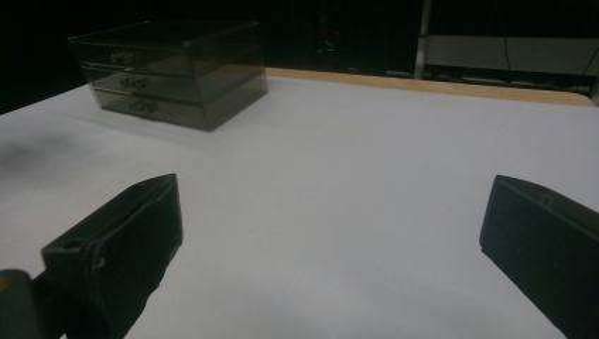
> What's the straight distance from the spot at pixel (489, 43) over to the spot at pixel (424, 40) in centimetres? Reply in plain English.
I'd say 29.3 cm.
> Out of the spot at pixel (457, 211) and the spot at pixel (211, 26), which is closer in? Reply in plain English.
The spot at pixel (457, 211).
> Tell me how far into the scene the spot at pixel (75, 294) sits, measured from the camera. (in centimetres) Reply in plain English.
Around 5.7 cm.
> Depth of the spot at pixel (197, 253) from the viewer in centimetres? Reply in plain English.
Roughly 22.5 cm from the viewpoint.
